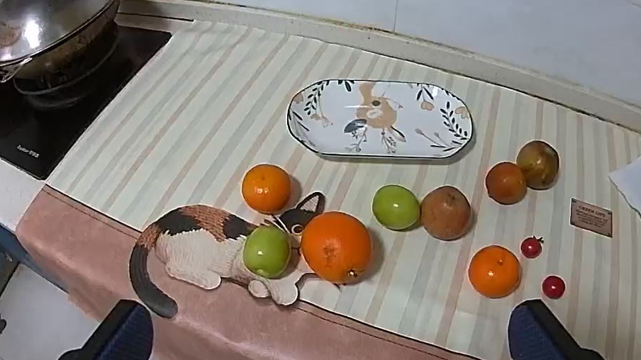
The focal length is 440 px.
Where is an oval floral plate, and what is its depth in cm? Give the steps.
Location: (351, 118)
Endpoints: (287, 115), (472, 123)
Size in pixels = √((472 − 287)² + (123 − 115)²) = 185 px
Physical size ≈ 27.8 cm
Distance = focal length × physical size / size in pixels = 440 × 27.8 / 185 = 66.1 cm
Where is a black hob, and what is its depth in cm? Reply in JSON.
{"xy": [28, 134], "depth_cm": 66.4}
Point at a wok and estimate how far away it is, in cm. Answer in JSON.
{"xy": [51, 15], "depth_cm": 59.8}
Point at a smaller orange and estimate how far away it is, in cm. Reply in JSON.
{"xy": [493, 271], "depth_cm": 46.4}
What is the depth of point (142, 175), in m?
0.607
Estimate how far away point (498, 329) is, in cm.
46.2
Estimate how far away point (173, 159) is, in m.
0.624
